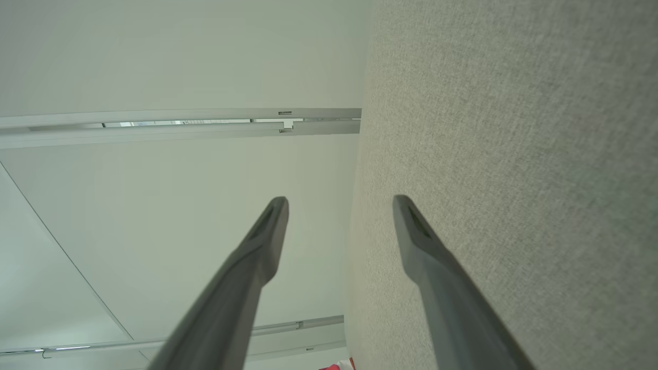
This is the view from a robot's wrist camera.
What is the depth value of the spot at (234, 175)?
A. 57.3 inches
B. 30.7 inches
B.
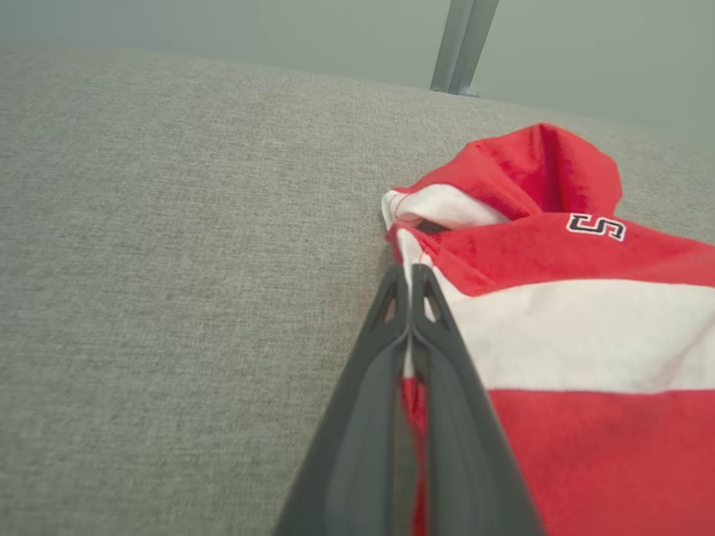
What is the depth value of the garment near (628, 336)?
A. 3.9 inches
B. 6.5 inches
A.
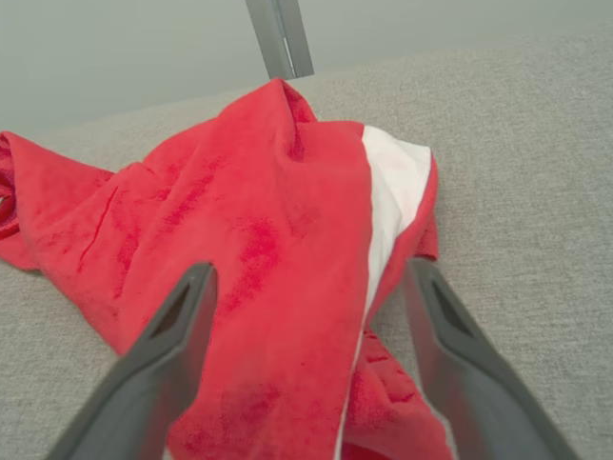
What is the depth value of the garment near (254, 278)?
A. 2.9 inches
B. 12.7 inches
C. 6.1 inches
C.
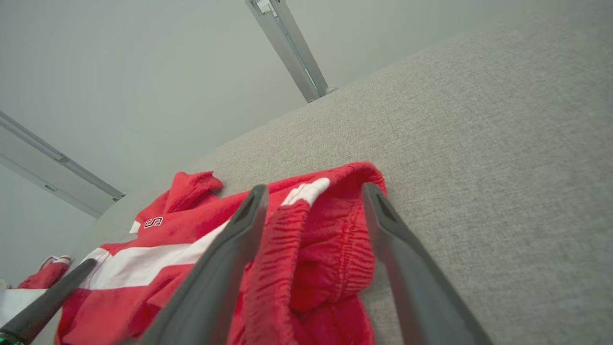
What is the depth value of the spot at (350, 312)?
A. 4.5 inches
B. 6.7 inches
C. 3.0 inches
A.
